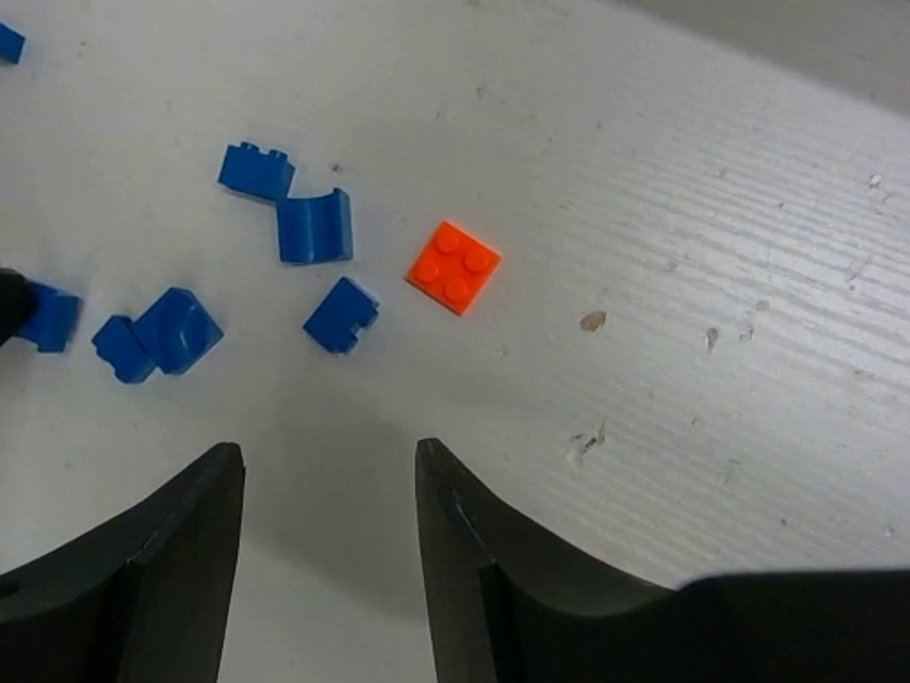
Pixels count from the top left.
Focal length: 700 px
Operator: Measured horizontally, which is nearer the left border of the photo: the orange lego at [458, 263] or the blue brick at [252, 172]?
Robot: The blue brick.
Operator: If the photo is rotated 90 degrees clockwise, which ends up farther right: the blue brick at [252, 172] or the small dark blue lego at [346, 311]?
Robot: The blue brick.
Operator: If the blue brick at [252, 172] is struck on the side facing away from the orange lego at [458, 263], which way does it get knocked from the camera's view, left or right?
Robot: Right.
